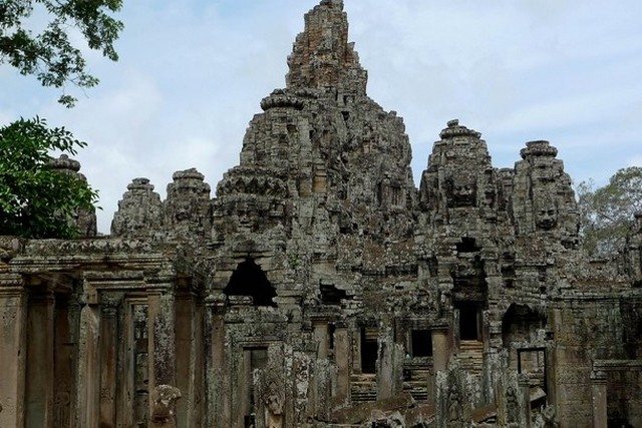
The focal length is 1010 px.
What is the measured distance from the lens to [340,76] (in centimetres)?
4606

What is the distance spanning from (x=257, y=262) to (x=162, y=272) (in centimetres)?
1173

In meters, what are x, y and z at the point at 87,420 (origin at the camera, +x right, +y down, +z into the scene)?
(-3.07, 2.72, 13.30)

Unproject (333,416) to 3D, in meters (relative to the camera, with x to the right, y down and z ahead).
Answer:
(0.24, 3.90, 19.42)

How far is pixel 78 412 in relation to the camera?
44.7ft

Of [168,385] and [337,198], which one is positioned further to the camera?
[337,198]

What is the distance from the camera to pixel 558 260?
30.4m

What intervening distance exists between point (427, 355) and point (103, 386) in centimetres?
1972

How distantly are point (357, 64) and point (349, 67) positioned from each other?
51 centimetres

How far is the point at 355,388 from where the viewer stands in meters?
28.1

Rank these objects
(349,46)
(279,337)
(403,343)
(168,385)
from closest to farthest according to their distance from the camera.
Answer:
(168,385) → (279,337) → (403,343) → (349,46)

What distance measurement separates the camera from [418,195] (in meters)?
38.5

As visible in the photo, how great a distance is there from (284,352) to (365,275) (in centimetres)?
1647

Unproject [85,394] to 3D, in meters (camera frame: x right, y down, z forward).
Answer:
(-3.14, 2.41, 13.50)

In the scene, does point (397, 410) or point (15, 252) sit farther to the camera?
point (397, 410)

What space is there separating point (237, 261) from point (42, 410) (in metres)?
10.9

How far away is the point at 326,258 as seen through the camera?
31.2 m

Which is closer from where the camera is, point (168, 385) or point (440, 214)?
point (168, 385)

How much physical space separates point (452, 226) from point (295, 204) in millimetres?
4896

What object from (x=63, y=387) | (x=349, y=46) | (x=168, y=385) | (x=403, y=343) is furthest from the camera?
(x=349, y=46)

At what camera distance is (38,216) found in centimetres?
1410

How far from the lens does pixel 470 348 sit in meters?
30.3

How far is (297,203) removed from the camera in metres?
31.8
